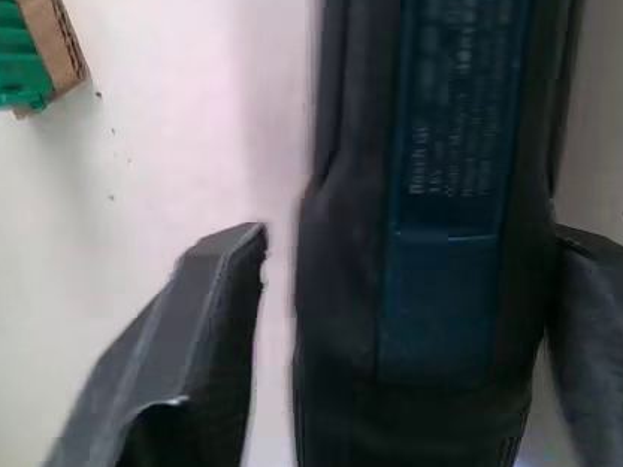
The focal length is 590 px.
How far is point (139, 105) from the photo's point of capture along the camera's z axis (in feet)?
0.46

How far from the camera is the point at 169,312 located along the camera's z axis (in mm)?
74

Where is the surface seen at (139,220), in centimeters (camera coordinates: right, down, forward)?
(-4.3, -0.3, 15.1)

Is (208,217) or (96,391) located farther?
(208,217)

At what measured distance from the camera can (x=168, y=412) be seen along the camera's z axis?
6.2 centimetres

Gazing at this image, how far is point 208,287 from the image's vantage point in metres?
0.08

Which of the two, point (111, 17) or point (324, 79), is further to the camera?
point (111, 17)

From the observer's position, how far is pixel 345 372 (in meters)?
0.08

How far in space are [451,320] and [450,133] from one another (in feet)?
0.08

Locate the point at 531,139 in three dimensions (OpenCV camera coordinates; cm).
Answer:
(2.7, -1.1, 6.9)

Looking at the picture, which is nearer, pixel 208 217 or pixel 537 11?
pixel 537 11

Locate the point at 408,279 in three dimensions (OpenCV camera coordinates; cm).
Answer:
(1.2, 0.6, 7.3)

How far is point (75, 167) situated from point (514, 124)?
126 millimetres

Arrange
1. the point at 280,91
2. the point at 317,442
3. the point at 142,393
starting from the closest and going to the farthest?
1. the point at 142,393
2. the point at 317,442
3. the point at 280,91

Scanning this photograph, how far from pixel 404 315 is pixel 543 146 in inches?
1.09

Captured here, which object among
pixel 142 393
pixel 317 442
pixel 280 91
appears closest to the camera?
pixel 142 393

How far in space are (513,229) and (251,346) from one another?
0.142 feet

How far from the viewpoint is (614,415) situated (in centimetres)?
6.6

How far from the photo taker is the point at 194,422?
0.06 meters

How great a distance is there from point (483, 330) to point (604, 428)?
0.02m

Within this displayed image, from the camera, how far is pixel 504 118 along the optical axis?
66mm

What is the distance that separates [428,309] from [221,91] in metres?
0.07

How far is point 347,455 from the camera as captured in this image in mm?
86
